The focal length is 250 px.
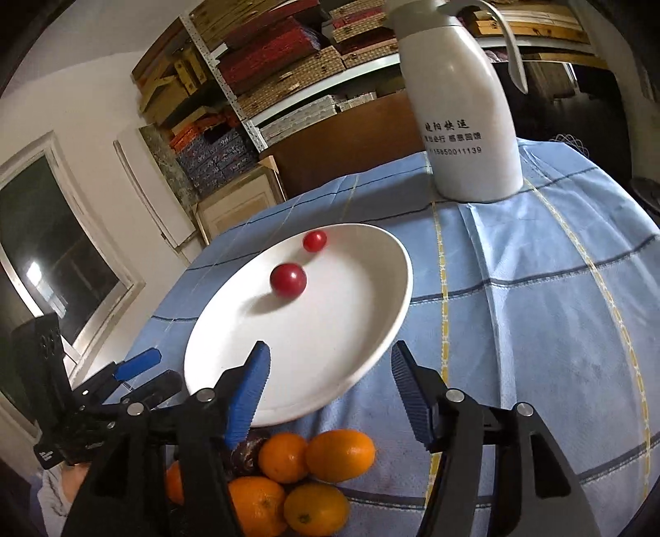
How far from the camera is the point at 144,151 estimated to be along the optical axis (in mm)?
1075

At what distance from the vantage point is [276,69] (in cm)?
79.8

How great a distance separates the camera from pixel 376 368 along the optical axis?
0.185 m

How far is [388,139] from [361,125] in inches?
5.05

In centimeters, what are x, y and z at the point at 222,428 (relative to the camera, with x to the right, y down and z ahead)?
(-3.2, 4.3, 6.0)

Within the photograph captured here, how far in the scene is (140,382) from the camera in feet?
1.037

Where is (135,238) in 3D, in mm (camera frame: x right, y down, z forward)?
(-1097, -242, 1092)

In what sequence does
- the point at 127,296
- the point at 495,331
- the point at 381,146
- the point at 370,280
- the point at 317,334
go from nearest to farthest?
the point at 495,331 → the point at 317,334 → the point at 370,280 → the point at 381,146 → the point at 127,296

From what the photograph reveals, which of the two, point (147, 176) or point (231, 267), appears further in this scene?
point (147, 176)

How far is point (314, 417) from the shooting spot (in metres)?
0.173

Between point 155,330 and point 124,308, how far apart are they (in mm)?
928

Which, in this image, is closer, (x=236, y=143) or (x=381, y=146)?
(x=381, y=146)

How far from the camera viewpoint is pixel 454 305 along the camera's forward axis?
19.4 cm

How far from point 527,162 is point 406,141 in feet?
2.510

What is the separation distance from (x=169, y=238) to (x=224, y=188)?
455mm

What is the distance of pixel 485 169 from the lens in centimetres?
24.8

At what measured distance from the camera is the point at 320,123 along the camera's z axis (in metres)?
0.987

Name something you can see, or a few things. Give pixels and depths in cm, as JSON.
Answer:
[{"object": "blue checked tabletop", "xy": [536, 310], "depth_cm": 14.8}, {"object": "white jug", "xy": [466, 116], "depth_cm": 21.6}]
